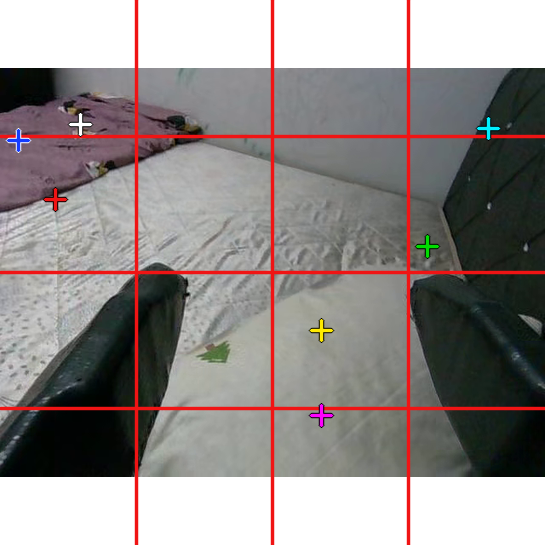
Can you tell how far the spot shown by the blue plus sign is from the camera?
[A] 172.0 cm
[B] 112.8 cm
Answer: B
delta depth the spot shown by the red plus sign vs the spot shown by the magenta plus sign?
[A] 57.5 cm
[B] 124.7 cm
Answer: A
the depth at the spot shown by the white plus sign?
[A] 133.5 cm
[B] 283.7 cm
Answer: A
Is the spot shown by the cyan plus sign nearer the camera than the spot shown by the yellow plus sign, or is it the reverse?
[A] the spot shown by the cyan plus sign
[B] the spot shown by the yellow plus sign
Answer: B
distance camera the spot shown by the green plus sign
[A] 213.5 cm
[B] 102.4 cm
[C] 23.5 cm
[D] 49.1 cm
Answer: B
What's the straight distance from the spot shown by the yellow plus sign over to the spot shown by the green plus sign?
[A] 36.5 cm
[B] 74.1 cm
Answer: B
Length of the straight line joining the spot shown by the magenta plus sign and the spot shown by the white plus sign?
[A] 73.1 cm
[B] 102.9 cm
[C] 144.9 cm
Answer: C
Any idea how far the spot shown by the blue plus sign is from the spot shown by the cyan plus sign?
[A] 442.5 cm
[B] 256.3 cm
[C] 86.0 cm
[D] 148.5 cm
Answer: D
